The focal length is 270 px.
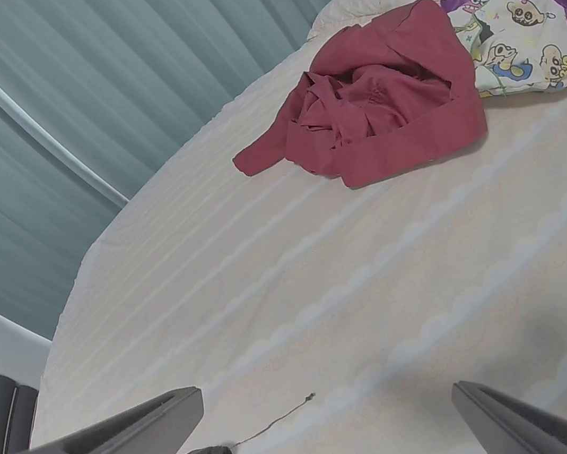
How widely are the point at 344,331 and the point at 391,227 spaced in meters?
0.099

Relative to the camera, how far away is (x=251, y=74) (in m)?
1.377

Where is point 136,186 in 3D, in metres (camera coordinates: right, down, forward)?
(-0.863, -0.243, 1.529)

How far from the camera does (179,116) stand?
4.586 feet

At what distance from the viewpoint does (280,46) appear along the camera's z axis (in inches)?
52.44

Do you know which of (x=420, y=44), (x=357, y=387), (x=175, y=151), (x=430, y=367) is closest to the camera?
(x=430, y=367)

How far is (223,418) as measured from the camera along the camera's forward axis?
21.4cm

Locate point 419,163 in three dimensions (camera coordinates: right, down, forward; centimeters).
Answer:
(12.6, -6.2, 23.7)

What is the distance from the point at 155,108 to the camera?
1.338 metres

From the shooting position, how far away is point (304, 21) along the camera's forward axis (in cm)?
128.4

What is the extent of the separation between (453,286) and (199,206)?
497 mm

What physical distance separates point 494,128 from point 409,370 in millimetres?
242

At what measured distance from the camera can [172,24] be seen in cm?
114.3

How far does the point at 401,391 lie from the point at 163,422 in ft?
0.473

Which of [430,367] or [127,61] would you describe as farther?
[127,61]

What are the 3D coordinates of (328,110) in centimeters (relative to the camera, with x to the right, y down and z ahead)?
(4.9, -13.3, 30.1)

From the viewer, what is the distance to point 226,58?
1.303m

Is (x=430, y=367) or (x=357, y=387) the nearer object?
(x=430, y=367)

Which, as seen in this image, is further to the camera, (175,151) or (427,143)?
(175,151)

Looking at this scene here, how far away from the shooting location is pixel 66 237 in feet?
5.062

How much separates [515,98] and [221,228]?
0.425 m

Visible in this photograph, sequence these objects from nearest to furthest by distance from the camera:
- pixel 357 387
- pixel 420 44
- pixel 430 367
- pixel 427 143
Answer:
pixel 430 367 → pixel 357 387 → pixel 427 143 → pixel 420 44

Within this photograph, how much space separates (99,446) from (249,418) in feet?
0.616
